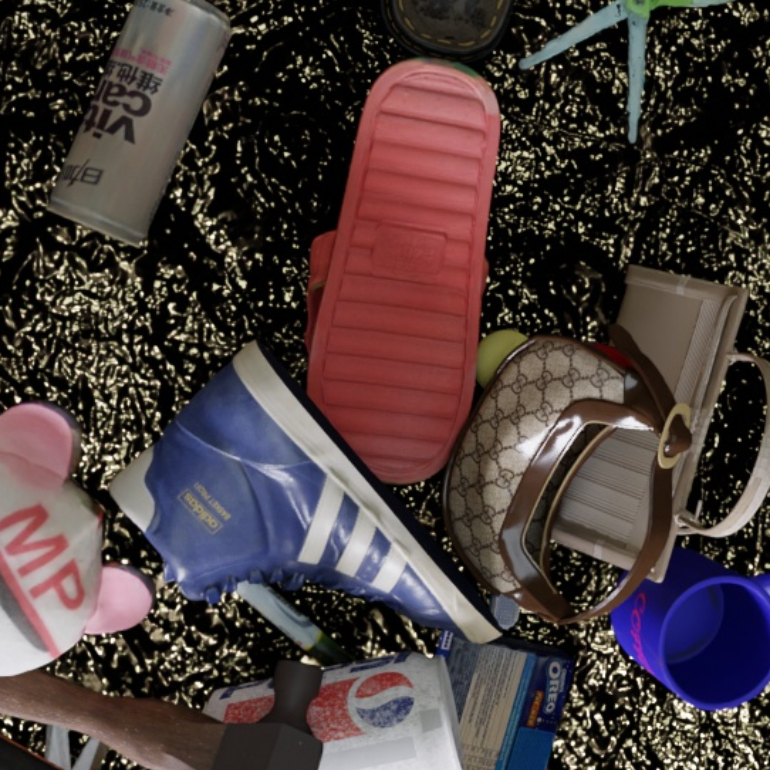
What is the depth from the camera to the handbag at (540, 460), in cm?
72.1
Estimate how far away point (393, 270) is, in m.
0.718
